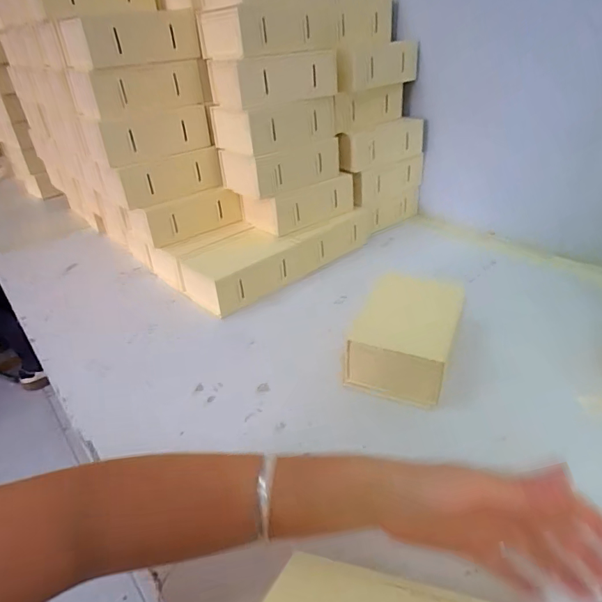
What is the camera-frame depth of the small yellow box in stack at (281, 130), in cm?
68.8
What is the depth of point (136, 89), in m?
0.637
